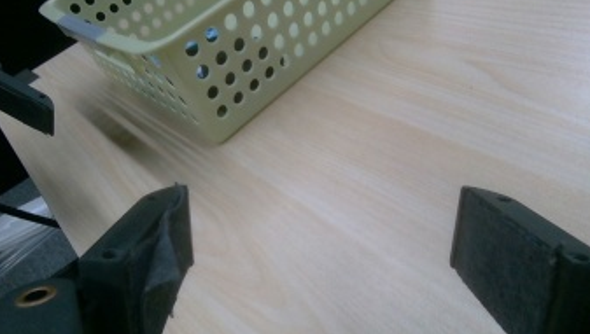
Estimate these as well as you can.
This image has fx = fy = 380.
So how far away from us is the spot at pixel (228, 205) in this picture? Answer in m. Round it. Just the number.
0.23

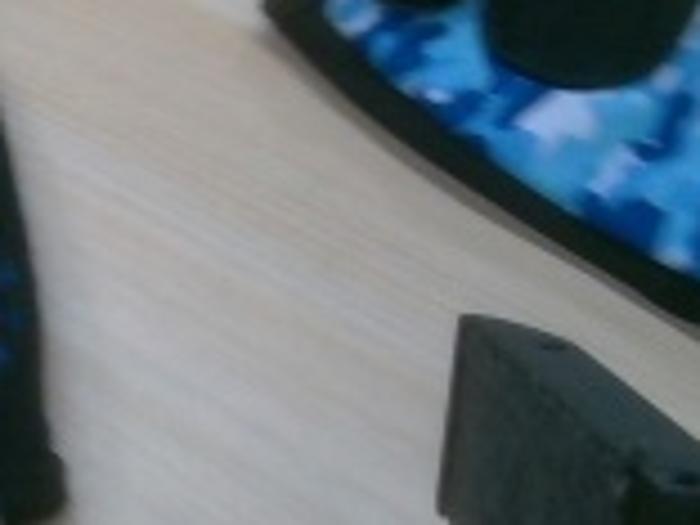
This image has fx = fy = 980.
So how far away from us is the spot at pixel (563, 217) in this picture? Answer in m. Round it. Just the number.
0.18

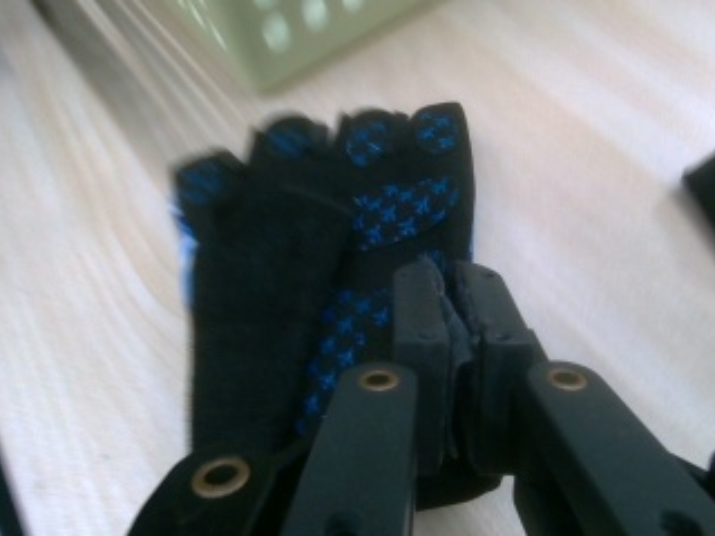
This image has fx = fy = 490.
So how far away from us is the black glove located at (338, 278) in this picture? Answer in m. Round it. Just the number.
0.11

